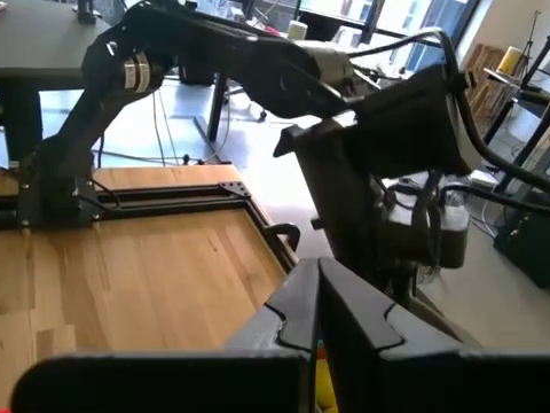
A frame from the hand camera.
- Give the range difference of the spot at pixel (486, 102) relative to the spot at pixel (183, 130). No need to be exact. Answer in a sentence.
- The difference in camera distance, the spot at pixel (486, 102) minus the spot at pixel (183, 130), is 2.5 meters.
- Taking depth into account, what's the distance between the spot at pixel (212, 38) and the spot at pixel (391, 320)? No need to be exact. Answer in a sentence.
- The estimated distance from the spot at pixel (391, 320) to the spot at pixel (212, 38) is 0.3 meters.
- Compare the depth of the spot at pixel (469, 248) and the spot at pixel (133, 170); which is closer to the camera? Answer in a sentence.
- In the comparison between the spot at pixel (469, 248) and the spot at pixel (133, 170), the closer to the camera is the spot at pixel (133, 170).
